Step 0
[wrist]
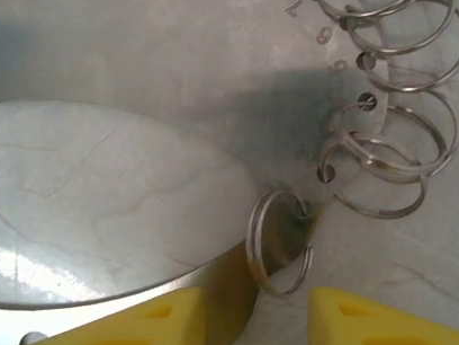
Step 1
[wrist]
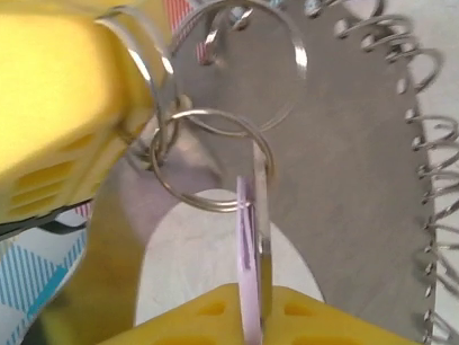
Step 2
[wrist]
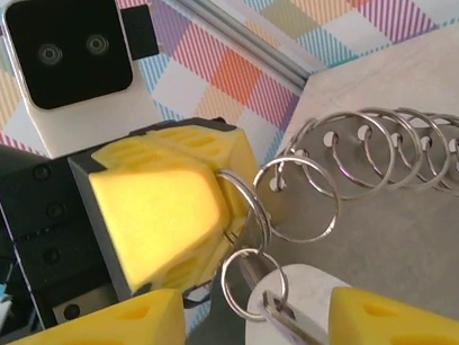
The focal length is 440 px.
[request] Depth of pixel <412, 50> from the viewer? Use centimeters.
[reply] Maybe 62.7 cm.
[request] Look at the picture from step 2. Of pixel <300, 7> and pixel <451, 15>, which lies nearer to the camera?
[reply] Pixel <451, 15> is nearer the lens.
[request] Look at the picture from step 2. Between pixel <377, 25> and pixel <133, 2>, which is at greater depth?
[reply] It's pixel <133, 2>.
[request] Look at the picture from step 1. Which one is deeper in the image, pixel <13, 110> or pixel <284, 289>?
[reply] pixel <284, 289>
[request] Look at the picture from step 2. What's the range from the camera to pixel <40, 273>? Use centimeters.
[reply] It's 16.7 cm away.
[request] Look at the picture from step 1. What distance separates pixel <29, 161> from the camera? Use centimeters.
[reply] Looks like 7.1 cm.
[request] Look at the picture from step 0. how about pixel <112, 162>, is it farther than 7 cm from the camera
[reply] yes
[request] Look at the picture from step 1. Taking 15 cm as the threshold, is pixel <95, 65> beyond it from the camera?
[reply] no
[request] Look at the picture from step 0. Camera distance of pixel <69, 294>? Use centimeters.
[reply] Maybe 11.3 cm.
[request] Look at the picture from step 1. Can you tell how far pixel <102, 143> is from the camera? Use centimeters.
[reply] Around 7.6 cm.
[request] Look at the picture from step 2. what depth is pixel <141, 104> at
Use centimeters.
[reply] Maybe 19.0 cm.
